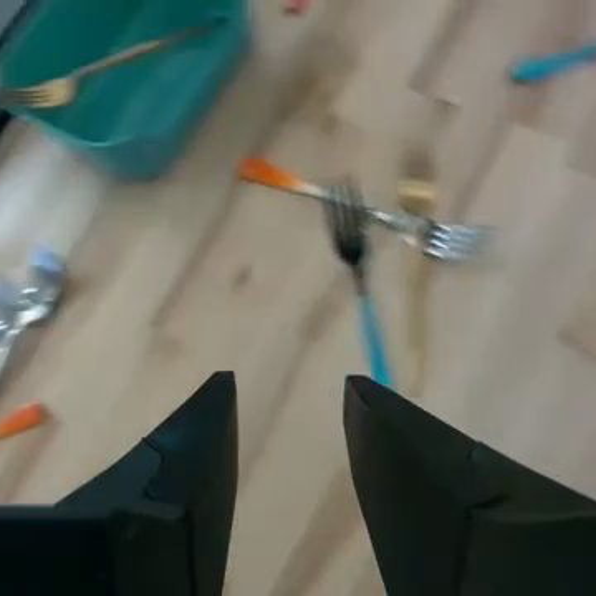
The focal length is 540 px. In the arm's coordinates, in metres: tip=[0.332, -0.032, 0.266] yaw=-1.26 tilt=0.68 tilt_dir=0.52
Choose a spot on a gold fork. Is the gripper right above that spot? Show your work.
Gold fork: at (52, 93)
Where the gripper would land: (325, 454)
Gap right in the picture ≈ -0.205 m
Gap up in the picture ≈ 0.279 m
Picture right, in the arm's axes = (cos(yaw), sin(yaw)) = (cos(-1.26), sin(-1.26)) = (0.306, -0.952)
Picture up, in the arm's axes = (-sin(yaw), cos(yaw)) = (0.952, 0.306)
Move = gap right × picture right + gap up × picture up = -0.205 × (0.306, -0.952) + 0.279 × (0.952, 0.306) = (0.203, 0.281) m
Target = tip + move = (0.332, -0.032) + (0.203, 0.281) = (0.535, 0.249) m
Length of the move = √(0.203² + 0.281²) = 0.347 m
Lined up (within 0.02 m)? 0.347 ≥ 0.02, so no
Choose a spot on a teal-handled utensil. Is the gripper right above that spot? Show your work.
Teal-handled utensil: at (542, 67)
Where the gripper would land: (325, 454)
Gap right in the picture ≈ 0.181 m
Gap up in the picture ≈ 0.288 m
Picture right, in the arm's axes = (cos(yaw), sin(yaw)) = (cos(-1.26), sin(-1.26)) = (0.306, -0.952)
Picture up, in the arm's axes = (-sin(yaw), cos(yaw)) = (0.952, 0.306)
Move = gap right × picture right + gap up × picture up = 0.181 × (0.306, -0.952) + 0.288 × (0.952, 0.306) = (0.330, -0.084) m
Target = tip + move = (0.332, -0.032) + (0.330, -0.084) = (0.662, -0.116) m
Length of the move = √(0.330² + (-0.084)²) = 0.341 m
Lined up (within 0.02 m)? 0.341 ≥ 0.02, so no
